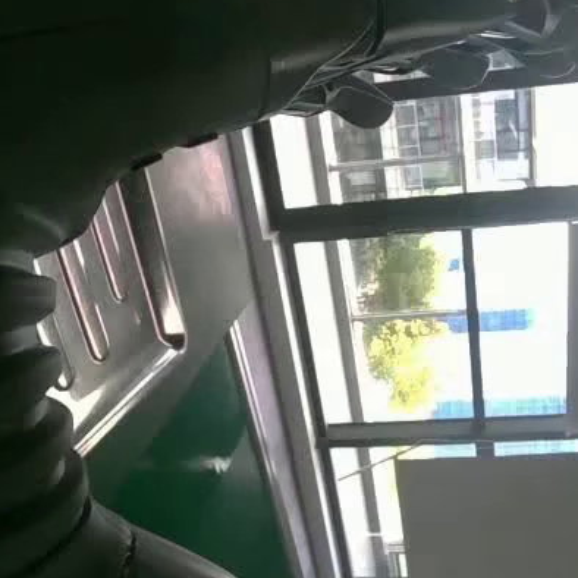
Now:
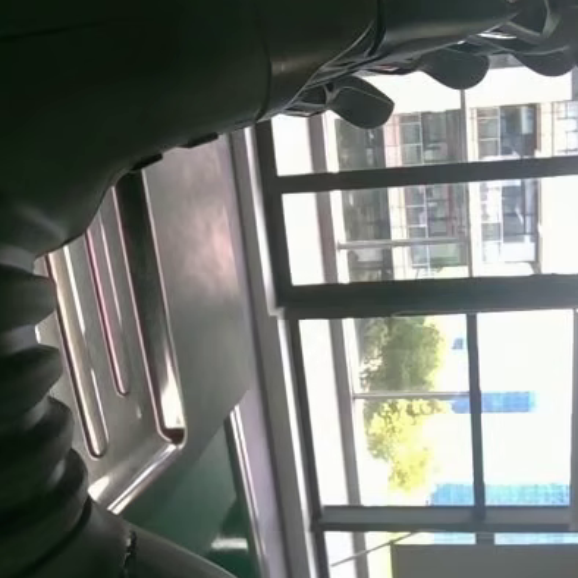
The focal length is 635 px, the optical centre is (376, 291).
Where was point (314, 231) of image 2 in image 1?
[304, 152]
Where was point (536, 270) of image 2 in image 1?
[530, 185]
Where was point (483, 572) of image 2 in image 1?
[483, 484]
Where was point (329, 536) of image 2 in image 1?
[334, 452]
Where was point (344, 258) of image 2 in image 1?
[336, 181]
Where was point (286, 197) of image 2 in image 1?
[274, 119]
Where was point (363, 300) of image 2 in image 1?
[357, 220]
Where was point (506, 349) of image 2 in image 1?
[503, 265]
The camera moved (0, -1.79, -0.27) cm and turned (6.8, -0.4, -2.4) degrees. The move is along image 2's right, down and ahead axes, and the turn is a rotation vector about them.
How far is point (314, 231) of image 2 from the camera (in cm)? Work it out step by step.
Match in image 1: (304, 152)
Lens distortion: small
Corrected for the turn = (304, 152) rotated by (-6.8, 0.4, 2.4) degrees = (314, 227)
Disparity in y = 227 − 231 = -4 px, too small to triangulate
Estimated depth ≈ 304.3 cm
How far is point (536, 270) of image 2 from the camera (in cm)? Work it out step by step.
Match in image 1: (530, 185)
Lens distortion: small
Corrected for the turn = (530, 185) rotated by (-6.8, 0.4, 2.4) degrees = (536, 268)
Disparity in y = 268 − 270 = -2 px, too small to triangulate
Estimated depth ≈ 288.8 cm
